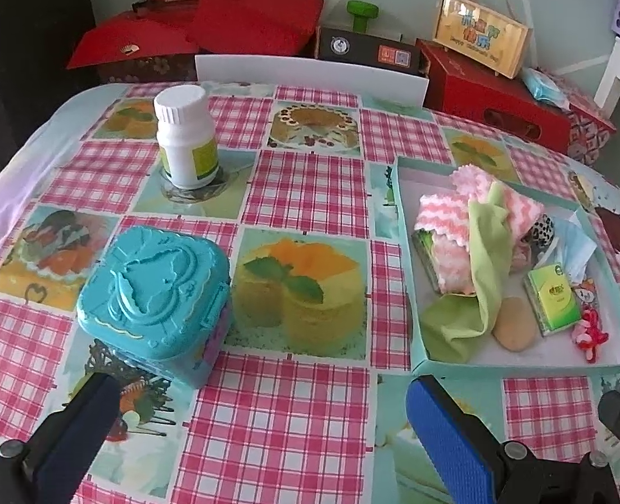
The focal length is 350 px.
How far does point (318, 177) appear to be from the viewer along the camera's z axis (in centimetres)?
37.3

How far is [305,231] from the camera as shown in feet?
1.052

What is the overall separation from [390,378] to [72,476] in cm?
22.3

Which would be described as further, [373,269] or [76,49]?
[76,49]

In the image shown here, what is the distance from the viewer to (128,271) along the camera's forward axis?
0.584 ft

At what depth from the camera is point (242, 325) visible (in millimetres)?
259

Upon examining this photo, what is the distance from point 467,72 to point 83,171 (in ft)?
2.249

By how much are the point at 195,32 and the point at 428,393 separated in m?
0.626

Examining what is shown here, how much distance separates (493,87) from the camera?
55.0cm

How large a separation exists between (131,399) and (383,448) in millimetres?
184

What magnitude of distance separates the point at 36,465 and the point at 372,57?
61.9 cm

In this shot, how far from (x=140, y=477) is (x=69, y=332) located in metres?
0.136

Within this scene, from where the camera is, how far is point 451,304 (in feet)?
0.886

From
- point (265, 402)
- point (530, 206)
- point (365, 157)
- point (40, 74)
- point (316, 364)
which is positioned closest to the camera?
point (265, 402)

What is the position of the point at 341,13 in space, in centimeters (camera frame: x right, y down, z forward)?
(9.7, -57.1, 68.5)

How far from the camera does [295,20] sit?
0.504 meters

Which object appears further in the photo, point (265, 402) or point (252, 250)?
point (252, 250)

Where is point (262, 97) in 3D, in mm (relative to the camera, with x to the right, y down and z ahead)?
(-63, -227, 467)

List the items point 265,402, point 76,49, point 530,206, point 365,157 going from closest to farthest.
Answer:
point 265,402, point 530,206, point 365,157, point 76,49

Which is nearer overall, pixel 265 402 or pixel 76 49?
pixel 265 402

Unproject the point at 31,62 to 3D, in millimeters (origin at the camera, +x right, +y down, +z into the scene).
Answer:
(-535, -402, 445)

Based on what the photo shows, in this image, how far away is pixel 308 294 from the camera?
28.1cm

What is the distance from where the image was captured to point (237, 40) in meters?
0.500
